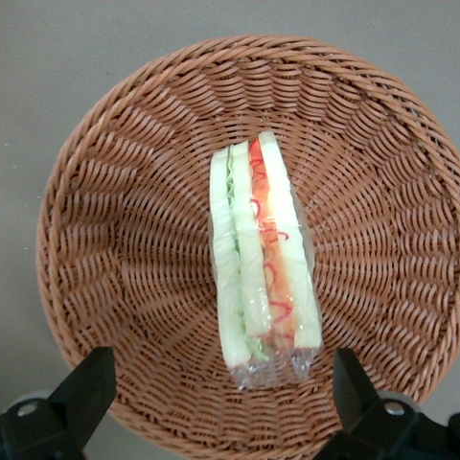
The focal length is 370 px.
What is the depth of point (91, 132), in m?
0.231
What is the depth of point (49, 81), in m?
0.279
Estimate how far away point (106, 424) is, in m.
0.319
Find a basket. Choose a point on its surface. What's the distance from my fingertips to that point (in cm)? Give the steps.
Where the fingertips would meet: at (227, 354), depth ≈ 16.3 cm
Basket: at (380, 181), depth ≈ 27.5 cm
Ahead = object depth - fingertip depth = 27.5 - 16.3 = 11.2 cm
Right of the fingertips ≈ 10.6 cm
Down from the fingertips ≈ -9.2 cm
Distance = √(ahead² + right² + down²) = √(11.2² + 10.6² + (-9.2)²) = 18.0 cm
